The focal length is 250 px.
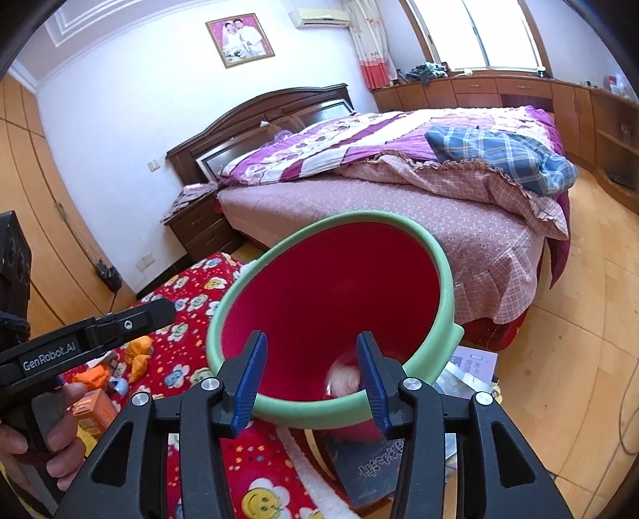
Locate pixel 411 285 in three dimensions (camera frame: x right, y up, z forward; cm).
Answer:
(10.9, -1.3, 26.2)

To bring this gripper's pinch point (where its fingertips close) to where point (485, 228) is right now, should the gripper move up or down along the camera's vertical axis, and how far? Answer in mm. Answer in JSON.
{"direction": "up", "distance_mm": 118}

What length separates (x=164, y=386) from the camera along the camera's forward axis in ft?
0.72

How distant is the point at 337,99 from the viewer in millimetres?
2281

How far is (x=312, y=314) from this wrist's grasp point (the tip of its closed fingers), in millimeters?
219

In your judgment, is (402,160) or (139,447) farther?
(402,160)

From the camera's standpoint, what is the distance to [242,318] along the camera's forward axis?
0.28 meters

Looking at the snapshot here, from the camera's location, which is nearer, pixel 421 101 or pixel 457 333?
pixel 457 333

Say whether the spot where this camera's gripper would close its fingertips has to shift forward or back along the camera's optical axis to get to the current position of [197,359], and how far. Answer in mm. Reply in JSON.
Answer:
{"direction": "forward", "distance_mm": 105}

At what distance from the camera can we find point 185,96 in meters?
1.49

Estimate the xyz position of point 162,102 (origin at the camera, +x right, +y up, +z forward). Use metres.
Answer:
(-1.270, 1.437, 1.397)

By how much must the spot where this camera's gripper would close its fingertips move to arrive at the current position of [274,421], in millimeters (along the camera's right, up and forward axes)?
(-29, -66, 19)

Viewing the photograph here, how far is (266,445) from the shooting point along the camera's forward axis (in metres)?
0.15

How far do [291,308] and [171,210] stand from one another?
1755 millimetres

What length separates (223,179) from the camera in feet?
5.59

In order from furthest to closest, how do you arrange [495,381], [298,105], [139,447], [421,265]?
[298,105] > [495,381] > [421,265] > [139,447]

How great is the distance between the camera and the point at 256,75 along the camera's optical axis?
1.75 metres

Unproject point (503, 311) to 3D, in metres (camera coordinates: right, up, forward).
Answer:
(0.334, -0.066, 0.338)

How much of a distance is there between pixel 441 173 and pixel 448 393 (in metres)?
0.45

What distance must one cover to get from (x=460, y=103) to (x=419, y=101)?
0.52 metres

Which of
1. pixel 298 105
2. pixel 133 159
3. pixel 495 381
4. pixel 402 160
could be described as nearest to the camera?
pixel 495 381

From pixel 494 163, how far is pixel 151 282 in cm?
232.5

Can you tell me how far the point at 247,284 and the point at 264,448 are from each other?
19.5cm

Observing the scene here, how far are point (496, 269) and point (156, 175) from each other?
219.1 cm

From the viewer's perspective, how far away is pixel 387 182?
0.66 m

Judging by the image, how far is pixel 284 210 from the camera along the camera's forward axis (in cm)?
91.6
